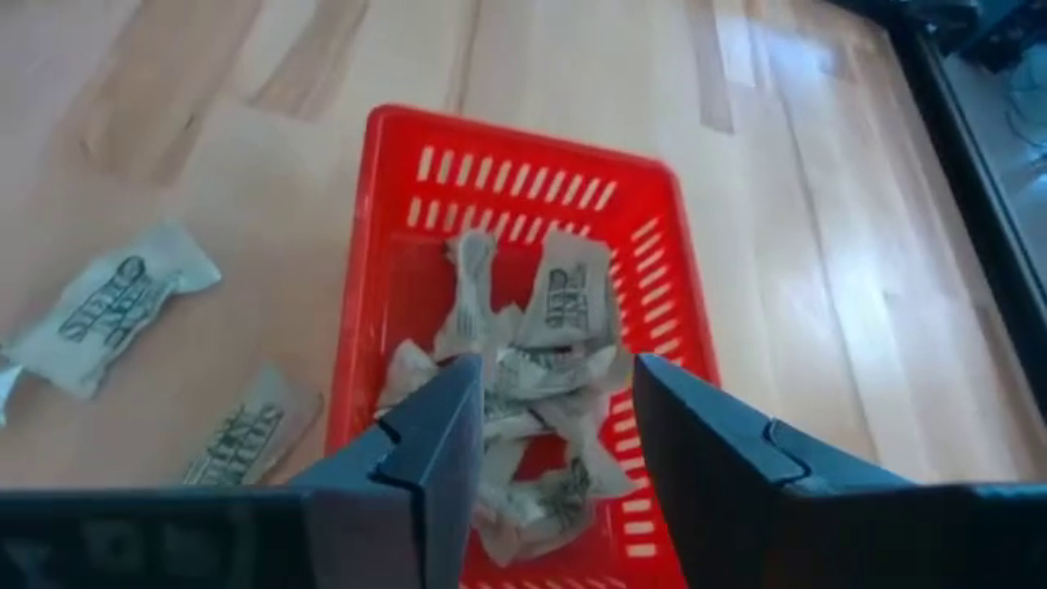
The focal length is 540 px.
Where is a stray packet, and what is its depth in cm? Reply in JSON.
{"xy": [110, 301], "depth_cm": 16.2}
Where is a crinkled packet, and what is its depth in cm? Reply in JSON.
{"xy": [565, 316], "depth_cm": 19.7}
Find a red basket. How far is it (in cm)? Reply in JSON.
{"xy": [455, 174], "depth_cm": 19.1}
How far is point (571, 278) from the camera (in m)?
0.208
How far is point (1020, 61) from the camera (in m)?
2.565
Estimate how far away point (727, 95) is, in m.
0.332
